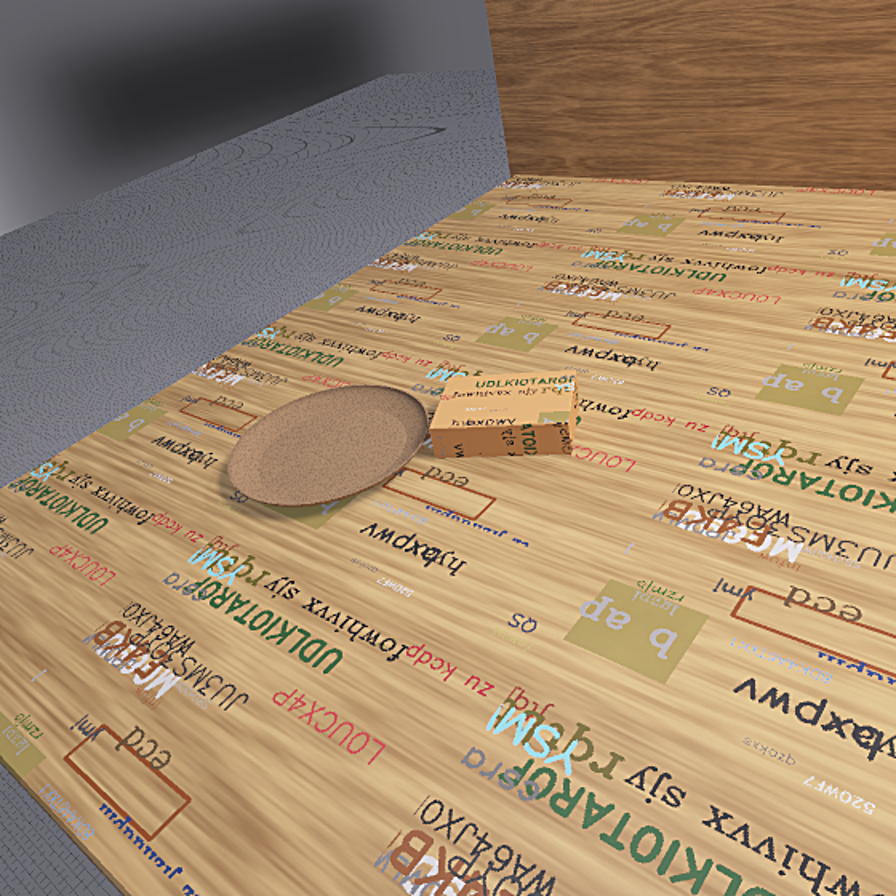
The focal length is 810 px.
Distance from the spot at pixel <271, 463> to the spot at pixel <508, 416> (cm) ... 21.1 centimeters
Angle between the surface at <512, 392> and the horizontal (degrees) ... 0°
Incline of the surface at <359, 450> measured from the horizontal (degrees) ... 0°
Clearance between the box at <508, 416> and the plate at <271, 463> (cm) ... 0.7 centimeters
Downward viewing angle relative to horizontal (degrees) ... 34°
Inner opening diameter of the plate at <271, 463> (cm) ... 17.1 centimeters
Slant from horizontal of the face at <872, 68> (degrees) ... 90°
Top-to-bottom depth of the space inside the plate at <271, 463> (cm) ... 1.2 centimeters
